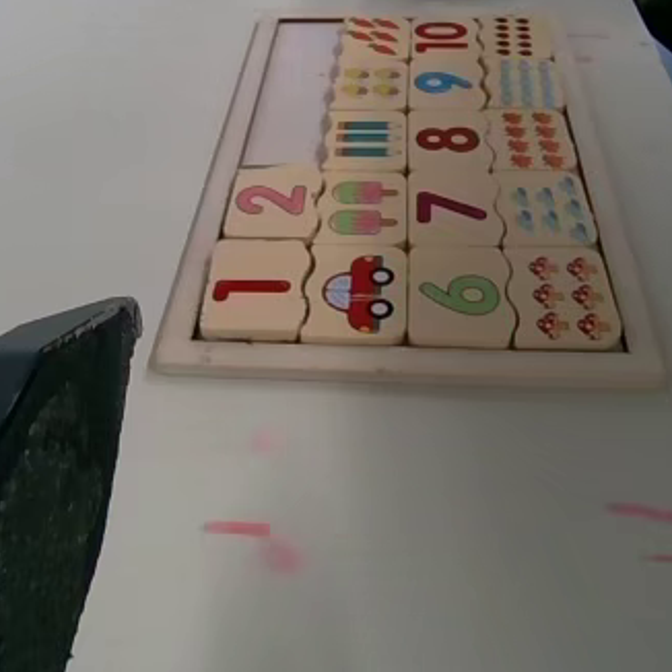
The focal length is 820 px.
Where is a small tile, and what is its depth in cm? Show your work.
Location: (357, 289)
Edge pixels: (306, 295), (407, 295)
Apparent span = 407 − 306 = 101 px
Actual span ≈ 2.8 cm
Distance = focal length × actual span ÷ apparent span = 820 × 2.8 ÷ 101 = 22.7 cm
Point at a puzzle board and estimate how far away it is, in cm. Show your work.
Location: (407, 221)
Edge pixels: (205, 189), (615, 204)
Apparent span = √((615 − 205)² + (204 − 189)²) = 410 px
Actual span ≈ 13.0 cm
Distance = focal length × actual span ÷ apparent span = 820 × 13.0 ÷ 410 = 26.0 cm
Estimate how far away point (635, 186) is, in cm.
26.4
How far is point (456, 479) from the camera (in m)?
0.186
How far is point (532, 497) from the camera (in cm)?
18.1
